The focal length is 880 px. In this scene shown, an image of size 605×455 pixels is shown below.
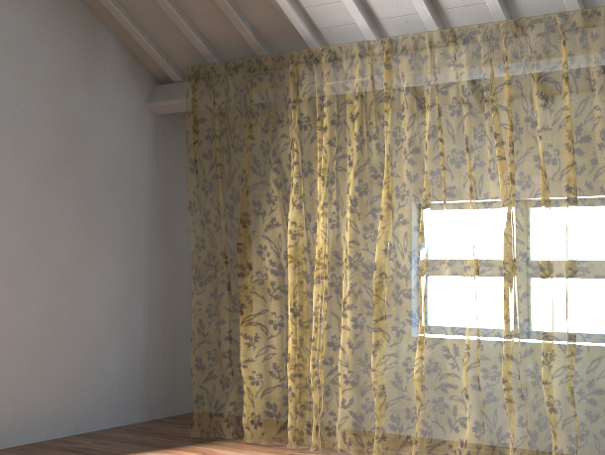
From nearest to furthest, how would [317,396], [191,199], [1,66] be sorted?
1. [1,66]
2. [191,199]
3. [317,396]

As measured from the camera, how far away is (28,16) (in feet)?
18.6

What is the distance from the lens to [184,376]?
6987mm

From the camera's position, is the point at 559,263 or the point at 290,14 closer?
the point at 290,14

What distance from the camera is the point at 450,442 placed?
13144 millimetres

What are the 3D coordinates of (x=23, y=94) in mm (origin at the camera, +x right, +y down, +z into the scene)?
(-1802, -856, 5626)

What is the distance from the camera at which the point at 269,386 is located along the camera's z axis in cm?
1564

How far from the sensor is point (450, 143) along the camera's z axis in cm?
1389

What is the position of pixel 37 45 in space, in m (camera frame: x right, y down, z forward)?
(-1.75, -1.20, 5.73)

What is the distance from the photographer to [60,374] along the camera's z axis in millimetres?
5884

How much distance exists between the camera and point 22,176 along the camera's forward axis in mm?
5617

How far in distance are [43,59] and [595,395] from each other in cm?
897

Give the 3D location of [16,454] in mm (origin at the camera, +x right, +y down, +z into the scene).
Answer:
(-1710, 1352, 5312)

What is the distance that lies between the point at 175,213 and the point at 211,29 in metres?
1.59

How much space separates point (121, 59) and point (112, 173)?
85cm

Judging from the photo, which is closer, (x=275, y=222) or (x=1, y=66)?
(x=1, y=66)

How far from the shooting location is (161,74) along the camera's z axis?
669 centimetres

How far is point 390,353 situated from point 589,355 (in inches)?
129

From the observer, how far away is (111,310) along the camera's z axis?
248 inches

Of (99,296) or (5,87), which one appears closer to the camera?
(5,87)

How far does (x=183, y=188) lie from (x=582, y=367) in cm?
723

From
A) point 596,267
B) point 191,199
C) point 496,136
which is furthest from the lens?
point 496,136

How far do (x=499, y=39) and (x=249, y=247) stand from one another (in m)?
13.0
